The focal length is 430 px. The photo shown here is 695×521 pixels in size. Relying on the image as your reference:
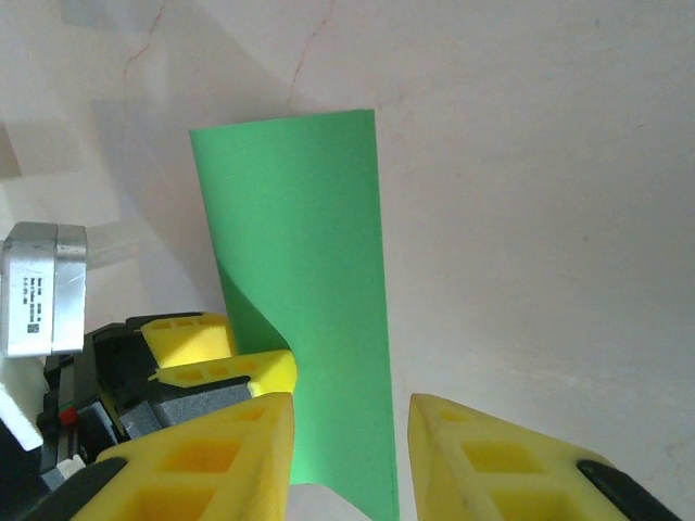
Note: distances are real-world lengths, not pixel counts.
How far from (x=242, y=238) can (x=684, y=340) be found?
0.169 m

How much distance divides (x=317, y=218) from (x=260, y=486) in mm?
122

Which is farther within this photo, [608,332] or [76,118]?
[76,118]

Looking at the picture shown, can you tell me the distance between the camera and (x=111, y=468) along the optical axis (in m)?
0.061

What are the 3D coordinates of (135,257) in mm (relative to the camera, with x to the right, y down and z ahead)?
(-170, -2, 343)

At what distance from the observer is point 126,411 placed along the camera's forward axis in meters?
0.155

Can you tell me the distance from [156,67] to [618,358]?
0.250m

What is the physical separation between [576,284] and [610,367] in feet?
0.079

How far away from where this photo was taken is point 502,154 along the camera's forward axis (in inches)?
4.60

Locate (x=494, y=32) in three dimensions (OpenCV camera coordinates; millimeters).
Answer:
(38, -59, 109)

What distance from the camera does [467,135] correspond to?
0.400ft

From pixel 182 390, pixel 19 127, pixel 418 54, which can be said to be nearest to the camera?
pixel 418 54

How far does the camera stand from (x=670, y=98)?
8.9cm

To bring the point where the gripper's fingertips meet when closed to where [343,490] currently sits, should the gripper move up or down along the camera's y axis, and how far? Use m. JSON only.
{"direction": "down", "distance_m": 0.087}

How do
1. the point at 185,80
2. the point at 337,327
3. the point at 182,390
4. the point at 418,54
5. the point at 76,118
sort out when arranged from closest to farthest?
the point at 418,54 < the point at 182,390 < the point at 337,327 < the point at 185,80 < the point at 76,118

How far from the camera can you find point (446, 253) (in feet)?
0.454

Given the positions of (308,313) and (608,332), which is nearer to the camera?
(608,332)

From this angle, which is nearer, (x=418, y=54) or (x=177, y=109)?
(x=418, y=54)

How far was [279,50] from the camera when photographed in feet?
0.538

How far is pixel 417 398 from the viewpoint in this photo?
0.086 meters

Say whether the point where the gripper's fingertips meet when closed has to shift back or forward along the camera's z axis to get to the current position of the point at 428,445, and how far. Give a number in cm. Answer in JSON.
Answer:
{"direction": "back", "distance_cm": 2.1}

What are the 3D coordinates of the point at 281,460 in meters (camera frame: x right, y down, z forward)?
(-0.012, 0.038, 0.081)

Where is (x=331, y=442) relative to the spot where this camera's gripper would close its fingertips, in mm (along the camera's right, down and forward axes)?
(-8, 58, 121)

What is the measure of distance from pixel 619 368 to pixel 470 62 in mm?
91

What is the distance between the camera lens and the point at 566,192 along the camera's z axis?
108mm

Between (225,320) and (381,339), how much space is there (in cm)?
10.5

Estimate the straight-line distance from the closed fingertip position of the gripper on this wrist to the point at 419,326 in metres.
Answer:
0.068
